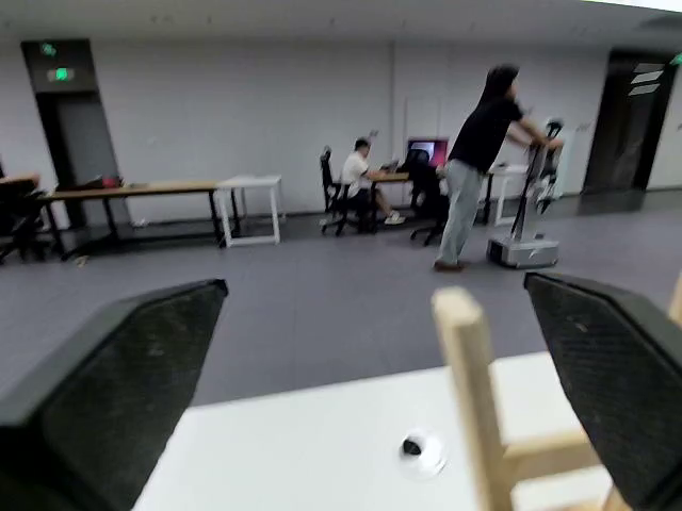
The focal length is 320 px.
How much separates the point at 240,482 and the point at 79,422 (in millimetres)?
384

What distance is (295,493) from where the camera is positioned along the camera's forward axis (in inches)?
13.65

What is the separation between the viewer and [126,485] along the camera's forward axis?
57 mm

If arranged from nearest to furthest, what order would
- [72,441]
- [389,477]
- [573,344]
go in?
[72,441] < [573,344] < [389,477]

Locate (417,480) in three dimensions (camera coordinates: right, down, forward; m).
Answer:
(0.062, 0.230, 0.356)

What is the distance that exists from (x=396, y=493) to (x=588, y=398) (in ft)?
1.12

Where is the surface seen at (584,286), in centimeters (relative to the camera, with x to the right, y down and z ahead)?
(5.1, 0.3, 7.4)

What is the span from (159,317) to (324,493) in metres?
0.36

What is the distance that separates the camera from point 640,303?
2.51 inches

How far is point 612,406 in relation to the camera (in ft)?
0.21

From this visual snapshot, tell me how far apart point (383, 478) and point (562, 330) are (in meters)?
0.35

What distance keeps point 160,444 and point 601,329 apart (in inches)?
3.76

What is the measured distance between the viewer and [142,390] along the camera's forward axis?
6.2 cm

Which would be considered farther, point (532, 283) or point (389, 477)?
point (389, 477)

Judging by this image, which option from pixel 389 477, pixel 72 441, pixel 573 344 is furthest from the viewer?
pixel 389 477

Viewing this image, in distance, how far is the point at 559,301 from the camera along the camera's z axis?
0.268 feet

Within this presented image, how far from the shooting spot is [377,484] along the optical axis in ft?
1.16

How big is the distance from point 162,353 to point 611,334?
9.3 cm

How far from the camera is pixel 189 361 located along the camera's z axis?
0.08 metres

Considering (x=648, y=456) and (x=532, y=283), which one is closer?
(x=648, y=456)

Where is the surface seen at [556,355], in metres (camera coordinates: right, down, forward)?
(0.052, 0.022, 0.085)

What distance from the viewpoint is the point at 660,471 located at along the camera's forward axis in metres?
0.05

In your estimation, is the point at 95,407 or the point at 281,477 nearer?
the point at 95,407
